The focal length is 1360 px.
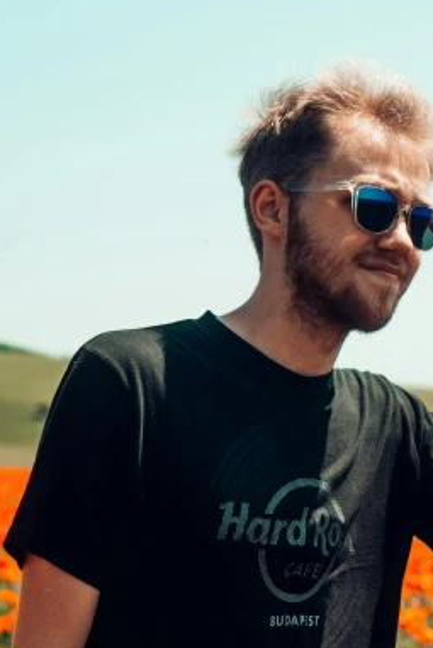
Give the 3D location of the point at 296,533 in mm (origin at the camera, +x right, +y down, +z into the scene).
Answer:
(133, 350, 2262)

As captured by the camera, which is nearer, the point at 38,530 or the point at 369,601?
the point at 38,530

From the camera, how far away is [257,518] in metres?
2.21

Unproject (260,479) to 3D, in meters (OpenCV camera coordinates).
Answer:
(0.07, 0.25, 2.23)

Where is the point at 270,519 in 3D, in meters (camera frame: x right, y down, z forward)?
(0.09, 0.32, 2.23)

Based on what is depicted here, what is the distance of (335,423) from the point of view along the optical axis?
2.43 meters

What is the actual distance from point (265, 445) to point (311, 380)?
19 cm

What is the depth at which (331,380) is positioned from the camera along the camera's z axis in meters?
2.49

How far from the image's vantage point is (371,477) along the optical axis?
2.48m

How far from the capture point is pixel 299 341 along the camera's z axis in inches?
93.6

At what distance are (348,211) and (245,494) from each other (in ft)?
1.72

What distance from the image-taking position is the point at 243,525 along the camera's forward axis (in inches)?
86.6

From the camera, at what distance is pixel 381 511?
249 cm

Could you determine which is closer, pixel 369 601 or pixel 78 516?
pixel 78 516

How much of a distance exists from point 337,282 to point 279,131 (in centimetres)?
30

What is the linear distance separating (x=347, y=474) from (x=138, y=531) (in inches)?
17.7

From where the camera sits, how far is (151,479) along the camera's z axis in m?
2.16

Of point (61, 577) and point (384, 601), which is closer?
point (61, 577)

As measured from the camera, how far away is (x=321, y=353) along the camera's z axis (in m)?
2.41

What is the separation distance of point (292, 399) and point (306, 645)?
42 centimetres

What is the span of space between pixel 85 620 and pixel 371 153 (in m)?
0.94
